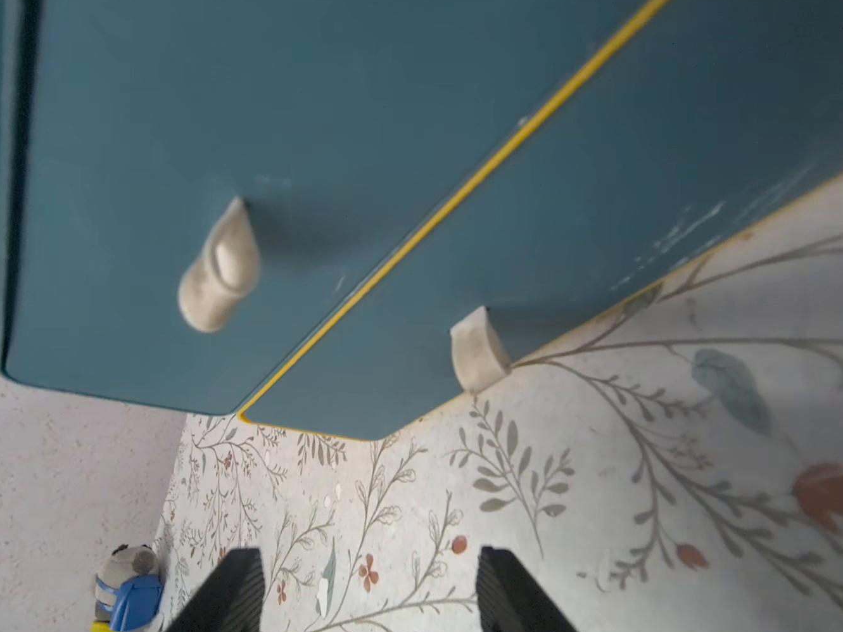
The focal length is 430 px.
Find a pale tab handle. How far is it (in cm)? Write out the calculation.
Pixel: (223, 273)
Opposite edges: (191, 326), (251, 228)
Size in pixels = √((251 - 191)² + (326 - 228)²) = 115 px
Real size ≈ 2.1 cm
Distance = focal length · real size / size in pixels = 430 · 2.1 / 115 = 7.9 cm
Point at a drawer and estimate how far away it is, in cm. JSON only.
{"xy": [316, 89], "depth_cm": 7.0}
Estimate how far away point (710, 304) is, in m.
0.115
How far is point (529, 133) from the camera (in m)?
0.080
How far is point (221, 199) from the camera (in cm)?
8.6
